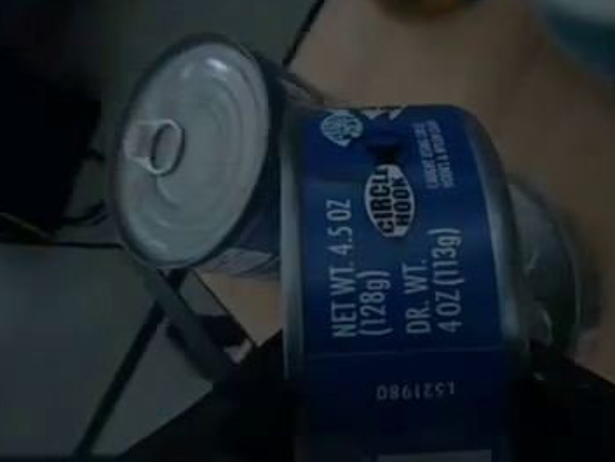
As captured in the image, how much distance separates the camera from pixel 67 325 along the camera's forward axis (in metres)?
2.071

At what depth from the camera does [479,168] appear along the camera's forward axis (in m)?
0.086

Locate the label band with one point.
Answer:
(394,396)

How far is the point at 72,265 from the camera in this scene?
210.3cm

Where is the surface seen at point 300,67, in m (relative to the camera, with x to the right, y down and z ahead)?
(-0.003, -0.075, 0.263)

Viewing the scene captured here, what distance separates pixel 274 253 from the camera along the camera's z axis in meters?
0.192

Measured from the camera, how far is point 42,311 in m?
2.186

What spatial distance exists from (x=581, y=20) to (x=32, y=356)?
2.386m

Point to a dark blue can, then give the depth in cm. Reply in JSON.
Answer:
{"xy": [394, 318], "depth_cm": 7.6}

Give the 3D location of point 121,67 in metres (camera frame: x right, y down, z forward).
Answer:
(-0.635, -0.561, 2.013)

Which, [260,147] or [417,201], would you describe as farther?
[260,147]

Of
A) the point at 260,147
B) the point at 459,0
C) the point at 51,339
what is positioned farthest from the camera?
the point at 51,339

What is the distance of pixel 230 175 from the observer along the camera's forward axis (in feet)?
0.614

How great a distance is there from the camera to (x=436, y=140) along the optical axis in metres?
0.090

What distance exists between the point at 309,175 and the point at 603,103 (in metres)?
0.131

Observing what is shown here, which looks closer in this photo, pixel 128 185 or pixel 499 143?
pixel 499 143

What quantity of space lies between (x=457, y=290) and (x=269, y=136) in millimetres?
115

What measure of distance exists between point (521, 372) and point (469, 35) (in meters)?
0.164

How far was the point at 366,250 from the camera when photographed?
0.080 metres
